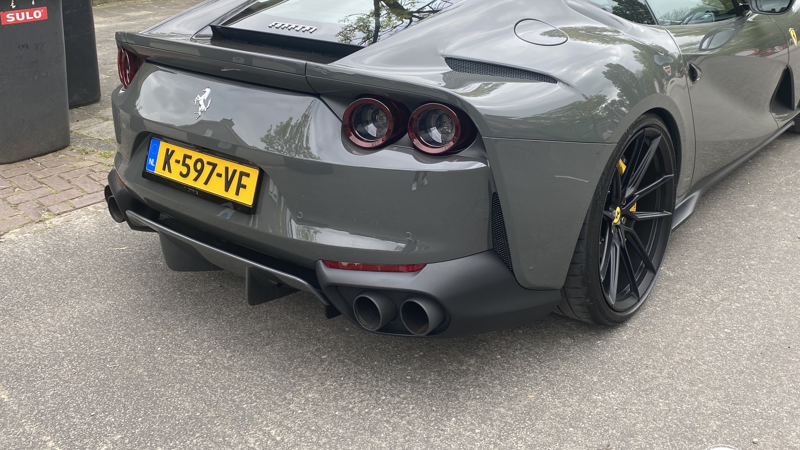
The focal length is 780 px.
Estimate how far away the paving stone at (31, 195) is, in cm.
403.5
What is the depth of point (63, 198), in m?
4.023
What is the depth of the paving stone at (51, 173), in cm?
442.2
